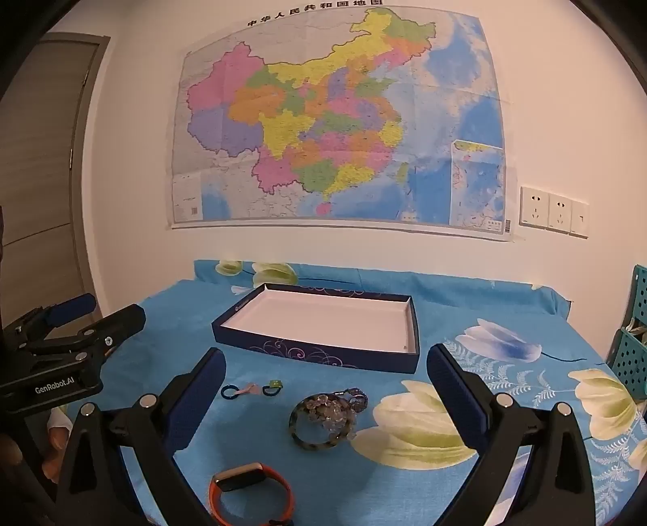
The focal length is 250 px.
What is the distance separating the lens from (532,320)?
36.9 centimetres

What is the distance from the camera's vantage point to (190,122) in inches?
21.52

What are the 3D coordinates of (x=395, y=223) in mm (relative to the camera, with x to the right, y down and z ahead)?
(151, -122, 505)

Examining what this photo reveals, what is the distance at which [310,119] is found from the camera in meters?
0.473

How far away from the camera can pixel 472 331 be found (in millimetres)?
356

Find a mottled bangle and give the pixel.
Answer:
(319, 443)

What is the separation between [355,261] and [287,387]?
348 mm

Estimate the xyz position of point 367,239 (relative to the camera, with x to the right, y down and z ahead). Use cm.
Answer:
(9.3, -8.9, 53.3)

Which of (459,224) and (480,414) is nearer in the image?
(480,414)

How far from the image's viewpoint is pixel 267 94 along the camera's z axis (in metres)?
0.473

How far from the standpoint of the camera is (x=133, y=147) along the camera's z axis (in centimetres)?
62.9

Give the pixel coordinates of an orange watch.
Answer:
(251,491)

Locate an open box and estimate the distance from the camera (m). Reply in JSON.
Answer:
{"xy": [323, 319], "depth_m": 0.424}

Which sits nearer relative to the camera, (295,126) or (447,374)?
(447,374)

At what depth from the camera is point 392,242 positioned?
0.521 metres

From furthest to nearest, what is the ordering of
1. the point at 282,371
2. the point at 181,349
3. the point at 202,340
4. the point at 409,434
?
the point at 202,340, the point at 181,349, the point at 282,371, the point at 409,434

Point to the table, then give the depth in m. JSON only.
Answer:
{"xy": [282, 436], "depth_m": 0.202}

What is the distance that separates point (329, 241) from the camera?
0.557 m

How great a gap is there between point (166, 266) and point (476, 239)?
91.7 centimetres

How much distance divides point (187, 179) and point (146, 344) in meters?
0.502

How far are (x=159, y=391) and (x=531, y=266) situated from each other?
2.440ft
